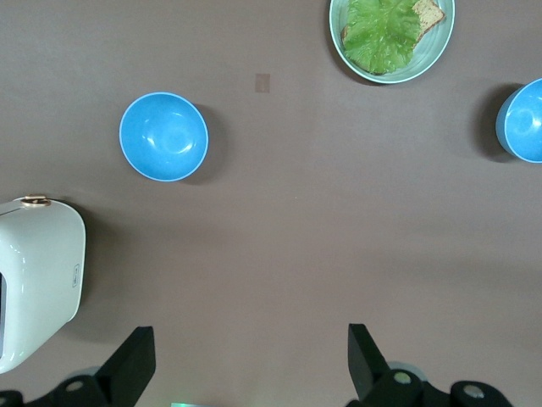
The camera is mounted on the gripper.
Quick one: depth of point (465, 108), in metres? 0.564 metres
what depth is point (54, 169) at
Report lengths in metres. 0.560 metres
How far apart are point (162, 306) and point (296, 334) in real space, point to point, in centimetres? 26.6 centimetres
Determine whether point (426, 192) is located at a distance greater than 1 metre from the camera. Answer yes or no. no
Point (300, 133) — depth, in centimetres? 56.2 centimetres
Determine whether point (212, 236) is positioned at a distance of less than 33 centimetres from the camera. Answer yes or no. no
